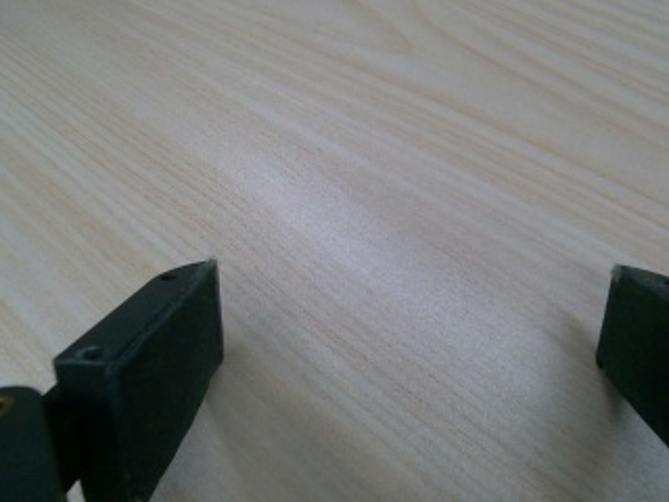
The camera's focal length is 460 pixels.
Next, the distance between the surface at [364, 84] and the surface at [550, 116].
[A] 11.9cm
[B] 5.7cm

[B]

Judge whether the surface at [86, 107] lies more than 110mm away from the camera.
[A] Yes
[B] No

[A]

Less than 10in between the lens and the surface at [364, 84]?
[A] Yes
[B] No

[A]

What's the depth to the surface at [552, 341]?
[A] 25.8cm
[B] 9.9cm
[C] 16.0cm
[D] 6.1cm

[B]

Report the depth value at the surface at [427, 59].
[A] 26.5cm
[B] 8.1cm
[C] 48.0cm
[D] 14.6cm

[D]

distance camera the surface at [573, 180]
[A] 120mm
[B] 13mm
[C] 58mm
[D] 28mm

[A]

